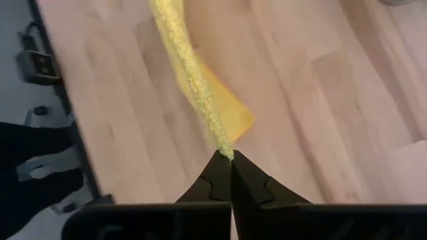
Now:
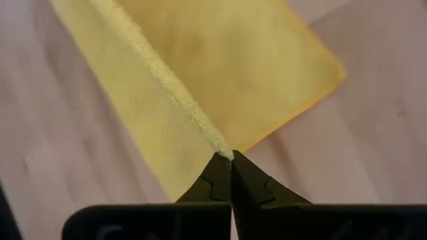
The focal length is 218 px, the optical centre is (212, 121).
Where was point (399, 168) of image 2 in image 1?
[362, 128]
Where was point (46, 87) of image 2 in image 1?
[144, 68]
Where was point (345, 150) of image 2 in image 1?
[336, 117]
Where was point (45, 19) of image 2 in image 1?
[151, 24]
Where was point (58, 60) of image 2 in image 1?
[157, 51]
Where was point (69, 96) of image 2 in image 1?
[163, 76]
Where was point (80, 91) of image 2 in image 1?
[172, 73]
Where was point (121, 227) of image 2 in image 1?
on the gripper
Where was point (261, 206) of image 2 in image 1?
on the gripper
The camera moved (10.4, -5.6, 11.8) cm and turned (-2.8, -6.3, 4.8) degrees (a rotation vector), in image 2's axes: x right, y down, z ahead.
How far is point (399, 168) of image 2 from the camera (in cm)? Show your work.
In image 1: (362, 128)
Lens distortion: small
Corrected for the turn = (362, 128) rotated by (2.8, 6.3, -4.8) degrees = (400, 103)
Parallax in y = 103 - 168 = -65 px
Pixels from centre = 103 - 121 = -18 px
Depth = (focal length · move down - pixels from centre · move ahead) / parallax = (218 · (-5.6) - (-18) · 11.8) / (-65) = (-1220.8 - (-212.4)) / (-65) = -1008.4 / (-65) = 15.5 cm
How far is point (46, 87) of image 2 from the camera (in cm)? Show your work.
In image 1: (144, 68)
Lens distortion: small
Corrected for the turn = (144, 68) rotated by (2.8, 6.3, -4.8) degrees = (164, 63)
Parallax in x = 164 - 46 = 118 px
Pixels from centre = 164 - 212 = -48 px
Depth = (focal length · move right - pixels from centre · move ahead) / parallax = (218 · 10.4 - (-48) · 11.8) / 118 = (2267.2 - (-566.4)) / 118 = 2833.6 / 118 = 24.0 cm
